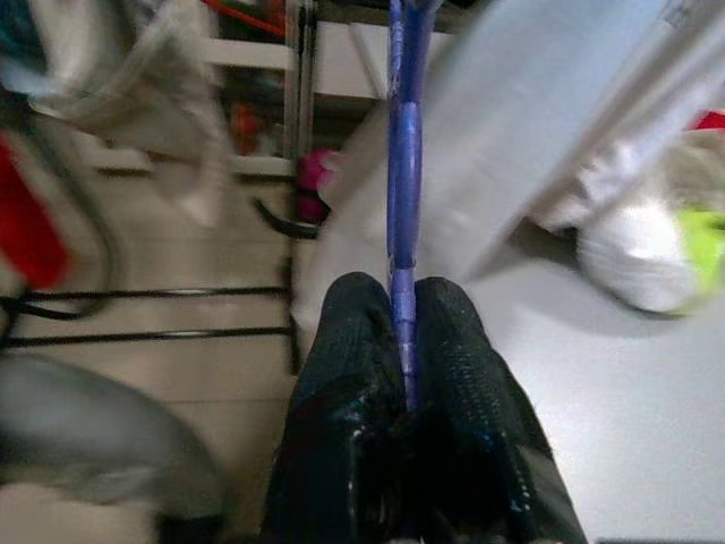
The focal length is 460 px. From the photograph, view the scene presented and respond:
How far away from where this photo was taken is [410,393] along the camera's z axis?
0.224 ft

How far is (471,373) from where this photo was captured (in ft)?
0.205

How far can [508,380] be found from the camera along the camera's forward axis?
0.065 m

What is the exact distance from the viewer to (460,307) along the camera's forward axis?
78 millimetres

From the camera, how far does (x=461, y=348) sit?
6.7 cm
